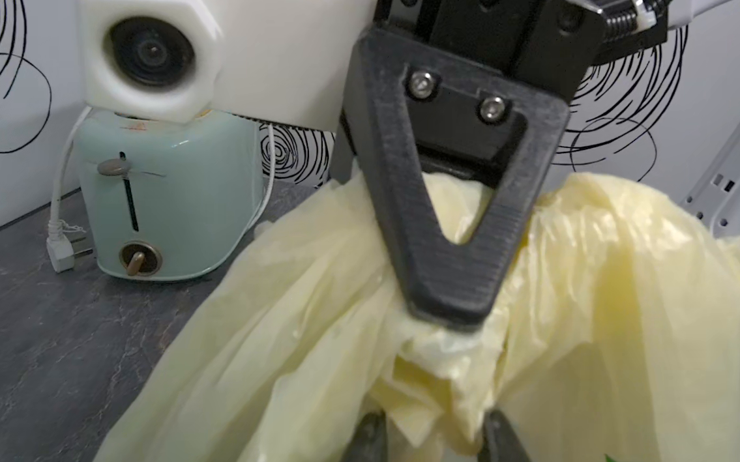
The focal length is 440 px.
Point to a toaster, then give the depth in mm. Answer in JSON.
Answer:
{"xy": [162, 206], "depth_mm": 466}

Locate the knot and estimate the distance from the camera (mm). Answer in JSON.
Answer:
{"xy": [435, 375], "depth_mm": 84}

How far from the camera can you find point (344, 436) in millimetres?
87

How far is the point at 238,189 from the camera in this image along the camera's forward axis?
54.7 cm

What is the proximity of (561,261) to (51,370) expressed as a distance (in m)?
0.473

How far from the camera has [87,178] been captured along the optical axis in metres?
0.460

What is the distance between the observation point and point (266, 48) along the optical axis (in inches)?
5.52

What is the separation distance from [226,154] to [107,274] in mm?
184

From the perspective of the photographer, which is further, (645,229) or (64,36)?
(64,36)

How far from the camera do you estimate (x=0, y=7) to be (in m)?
0.580

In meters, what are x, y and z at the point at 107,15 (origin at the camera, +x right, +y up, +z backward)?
(-0.069, 0.054, -0.122)

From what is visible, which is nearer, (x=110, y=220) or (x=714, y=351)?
(x=714, y=351)

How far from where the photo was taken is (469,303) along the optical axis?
84 mm

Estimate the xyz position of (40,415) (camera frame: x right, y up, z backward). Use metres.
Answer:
(-0.255, -0.133, -0.402)

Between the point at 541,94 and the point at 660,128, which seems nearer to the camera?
the point at 541,94

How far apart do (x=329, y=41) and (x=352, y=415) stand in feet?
0.349

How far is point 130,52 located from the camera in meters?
0.131

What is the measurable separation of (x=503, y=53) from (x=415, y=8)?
0.098 ft

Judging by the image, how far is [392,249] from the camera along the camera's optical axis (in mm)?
93
